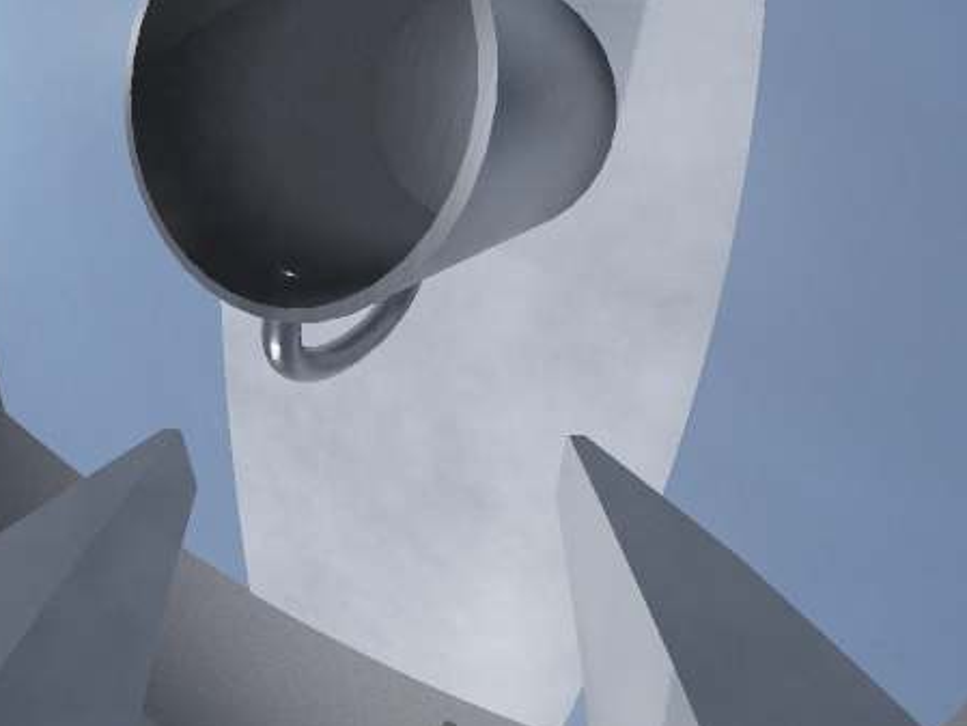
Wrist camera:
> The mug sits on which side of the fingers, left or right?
left
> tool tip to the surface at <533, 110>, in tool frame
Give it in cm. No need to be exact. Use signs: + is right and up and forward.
[3, 7, 2]
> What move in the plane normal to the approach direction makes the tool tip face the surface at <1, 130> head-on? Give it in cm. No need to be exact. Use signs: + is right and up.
[-32, 5]
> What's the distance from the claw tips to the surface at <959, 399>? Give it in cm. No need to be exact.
20
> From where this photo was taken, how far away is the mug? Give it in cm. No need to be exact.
19
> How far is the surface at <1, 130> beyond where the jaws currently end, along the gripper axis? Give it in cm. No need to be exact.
30
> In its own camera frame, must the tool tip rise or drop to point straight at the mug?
up
